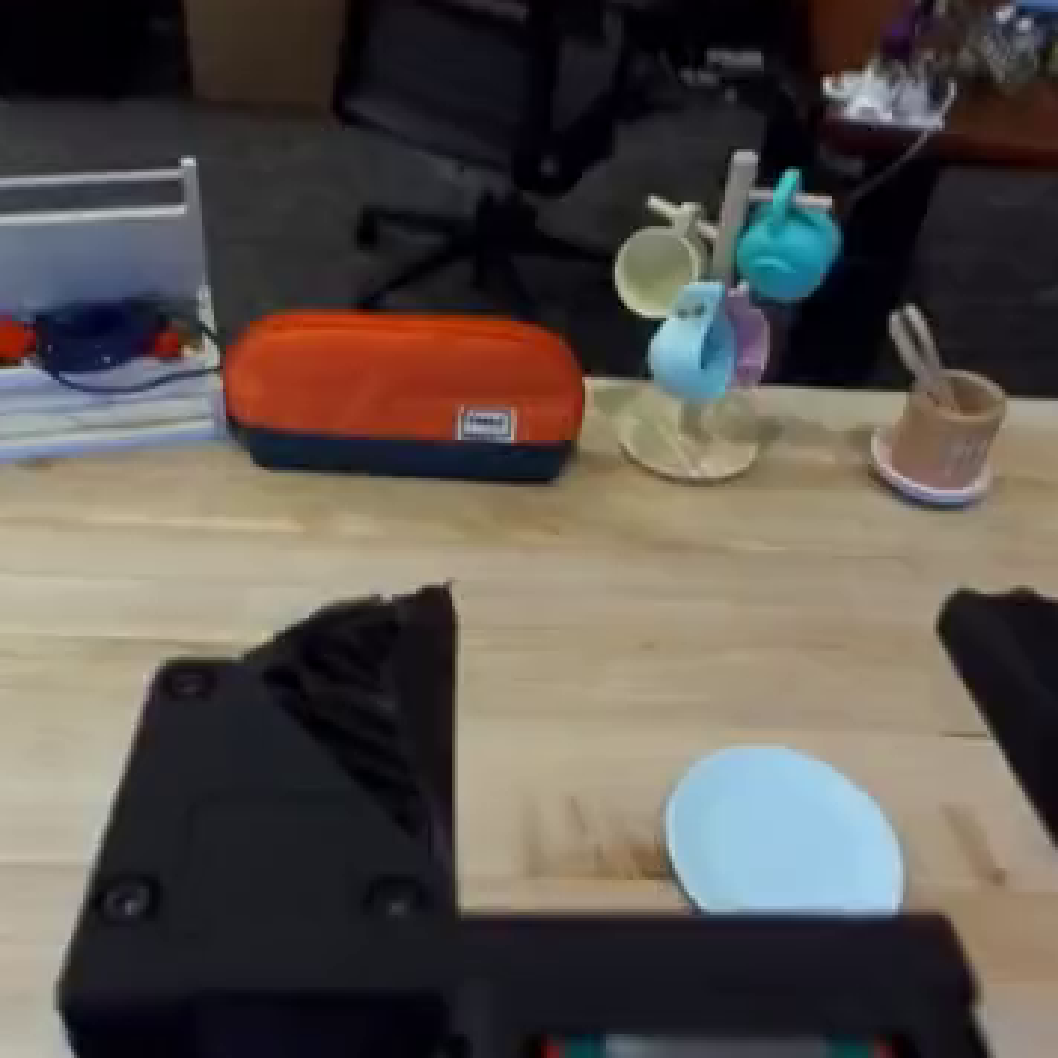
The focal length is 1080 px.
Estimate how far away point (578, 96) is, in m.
1.978
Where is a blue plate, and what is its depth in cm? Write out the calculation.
Pixel: (783, 848)
Endpoints: (667, 830), (890, 830)
Span in the image = 890 − 667 = 223 px
Physical span ≈ 11.2 cm
Depth = focal length × physical span ÷ span in the image = 1080 × 11.2 ÷ 223 = 54.2 cm
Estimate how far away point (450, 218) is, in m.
2.557
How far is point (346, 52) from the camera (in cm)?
211.1
